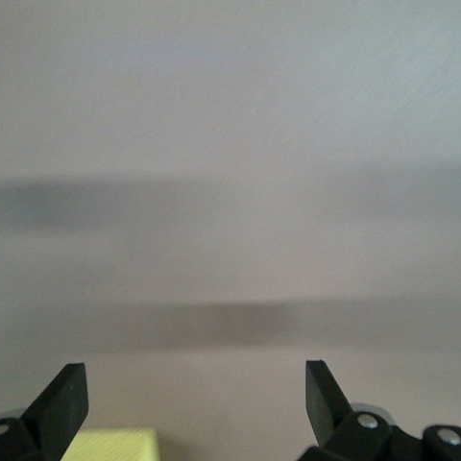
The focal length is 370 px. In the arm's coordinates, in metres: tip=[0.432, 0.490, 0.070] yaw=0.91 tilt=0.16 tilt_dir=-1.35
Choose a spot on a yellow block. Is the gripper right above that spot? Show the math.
Yellow block: at (95, 444)
Where the gripper would land: (215, 299)
Gap right in the picture ≈ -0.087 m
Gap up in the picture ≈ -0.111 m
Picture right, in the arm's axes = (cos(yaw), sin(yaw)) = (cos(0.91), sin(0.91)) = (0.614, 0.790)
Picture up, in the arm's axes = (-sin(yaw), cos(yaw)) = (-0.790, 0.614)
Move = gap right * picture right + gap up * picture up = -0.087 * (0.614, 0.790) + (-0.111) * (-0.790, 0.614) = (0.034, -0.137) m
New position = tip + move = (0.432, 0.490) + (0.034, -0.137) = (0.466, 0.353) m
Distance to move = sqrt(0.034^2 + (-0.137)^2) = 0.141 m
Lined up (within 0.02 m)? 0.141 >= 0.02, so no
